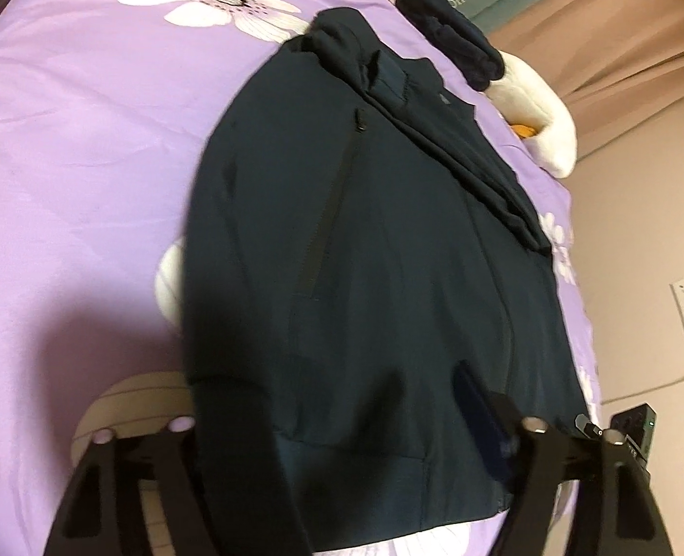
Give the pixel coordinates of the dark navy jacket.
(372, 249)

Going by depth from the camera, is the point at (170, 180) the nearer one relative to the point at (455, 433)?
Yes

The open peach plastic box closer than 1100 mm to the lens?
There isn't an open peach plastic box in this view.

